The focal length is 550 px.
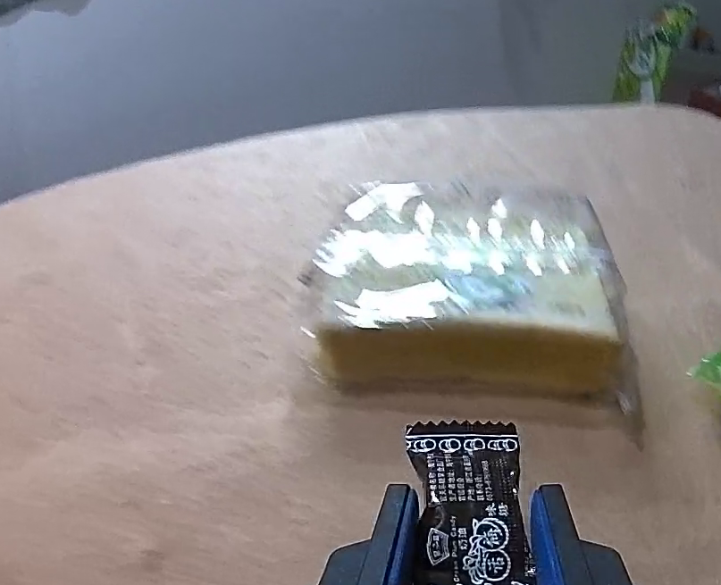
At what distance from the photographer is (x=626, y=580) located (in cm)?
7.5

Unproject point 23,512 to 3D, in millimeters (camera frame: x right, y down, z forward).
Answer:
(-122, 69, 155)

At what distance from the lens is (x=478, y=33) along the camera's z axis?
2.603 feet

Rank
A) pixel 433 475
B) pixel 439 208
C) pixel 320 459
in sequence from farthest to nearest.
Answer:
pixel 439 208
pixel 320 459
pixel 433 475

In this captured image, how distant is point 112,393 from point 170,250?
0.095 m

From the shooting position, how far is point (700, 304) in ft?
0.741

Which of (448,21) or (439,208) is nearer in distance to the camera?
(439,208)

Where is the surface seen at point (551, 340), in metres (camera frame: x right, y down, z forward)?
(0.062, 0.015, 0.170)

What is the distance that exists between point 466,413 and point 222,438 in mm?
84

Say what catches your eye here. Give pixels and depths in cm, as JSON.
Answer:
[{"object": "black candy", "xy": [473, 522], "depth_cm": 11.0}]

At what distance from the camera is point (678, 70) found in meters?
0.801

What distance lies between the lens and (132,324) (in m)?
0.228

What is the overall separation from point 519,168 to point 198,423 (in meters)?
0.251

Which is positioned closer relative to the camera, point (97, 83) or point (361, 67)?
point (97, 83)

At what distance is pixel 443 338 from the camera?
17.8 centimetres

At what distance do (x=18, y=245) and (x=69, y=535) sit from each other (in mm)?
212

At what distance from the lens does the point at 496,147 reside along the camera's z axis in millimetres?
359

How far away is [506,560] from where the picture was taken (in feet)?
0.338
